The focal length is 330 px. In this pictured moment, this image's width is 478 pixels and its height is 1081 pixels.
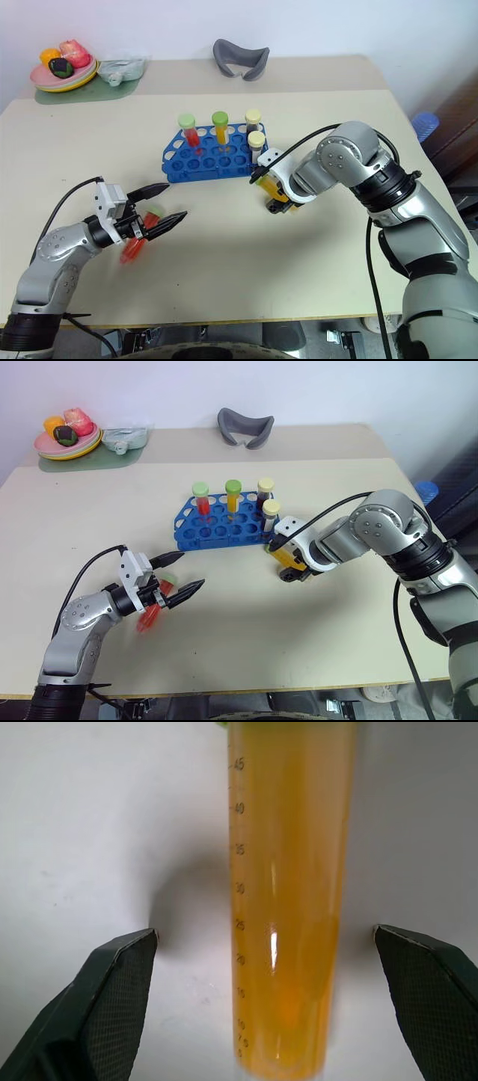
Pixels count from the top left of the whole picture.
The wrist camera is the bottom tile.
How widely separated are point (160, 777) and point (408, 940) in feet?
0.266

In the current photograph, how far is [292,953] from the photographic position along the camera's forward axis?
0.275ft

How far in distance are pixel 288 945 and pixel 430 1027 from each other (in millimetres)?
36

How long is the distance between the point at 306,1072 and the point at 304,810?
7.6 cm

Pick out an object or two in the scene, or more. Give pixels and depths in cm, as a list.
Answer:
- yellow tube (285, 900): 7.9 cm
- table (71, 817): 9.9 cm

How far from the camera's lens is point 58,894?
0.105 metres

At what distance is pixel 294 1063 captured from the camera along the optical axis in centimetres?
9.4

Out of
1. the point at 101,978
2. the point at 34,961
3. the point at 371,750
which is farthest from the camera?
the point at 34,961

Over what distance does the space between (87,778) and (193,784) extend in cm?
3.1

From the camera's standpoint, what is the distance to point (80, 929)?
4.28 inches

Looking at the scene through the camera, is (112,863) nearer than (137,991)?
No

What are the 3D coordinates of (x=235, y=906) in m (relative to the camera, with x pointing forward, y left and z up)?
(0.087, 0.001, -0.001)

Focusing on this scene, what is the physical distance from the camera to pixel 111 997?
0.216ft

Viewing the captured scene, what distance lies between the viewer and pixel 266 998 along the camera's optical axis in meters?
0.088

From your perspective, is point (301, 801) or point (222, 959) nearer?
point (301, 801)

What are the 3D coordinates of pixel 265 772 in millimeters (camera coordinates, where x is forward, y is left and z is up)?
(72, -6, 28)

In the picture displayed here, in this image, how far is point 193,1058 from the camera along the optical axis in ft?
0.401

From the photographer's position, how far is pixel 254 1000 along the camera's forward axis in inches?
3.56
